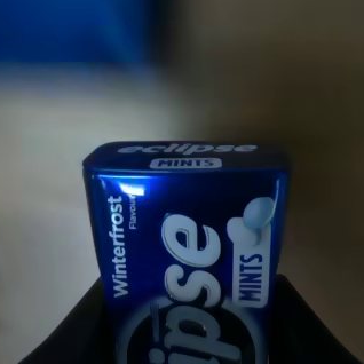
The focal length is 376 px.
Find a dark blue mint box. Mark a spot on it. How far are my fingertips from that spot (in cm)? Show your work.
Where the fingertips would meet: pixel (203, 276), depth ~ 9.9 cm
Dark blue mint box: pixel (189, 252), depth ~ 6.6 cm
Forward = object depth - fingertip depth = 6.6 - 9.9 = -3.3 cm
Right of the fingertips ~ -0.3 cm
Down from the fingertips ~ -1.5 cm
Straight-line distance = sqrt(forward**2 + right**2 + down**2) = sqrt((-3.3)**2 + (-0.3)**2 + (-1.5)**2) = 3.6 cm
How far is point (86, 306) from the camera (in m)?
0.07
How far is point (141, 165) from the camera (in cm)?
6.5
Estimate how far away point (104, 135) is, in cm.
16.3
